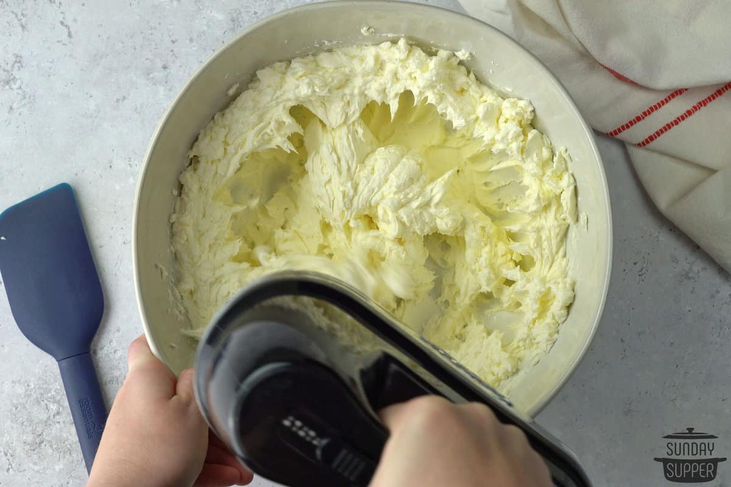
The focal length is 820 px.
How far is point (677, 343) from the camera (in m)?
0.504
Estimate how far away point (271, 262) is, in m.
0.468
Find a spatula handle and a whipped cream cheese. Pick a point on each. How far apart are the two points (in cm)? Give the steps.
Spatula handle: pixel (84, 403), depth ~ 50.9 cm
Whipped cream cheese: pixel (384, 200), depth ~ 46.7 cm
Gap across the image ~ 22.2 cm
Depth gap = 50.9 - 46.7 = 4.2 cm
Total distance = sqrt(gap across the image**2 + depth gap**2) = sqrt(22.2**2 + 4.2**2) = 22.6 cm
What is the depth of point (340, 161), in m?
0.469
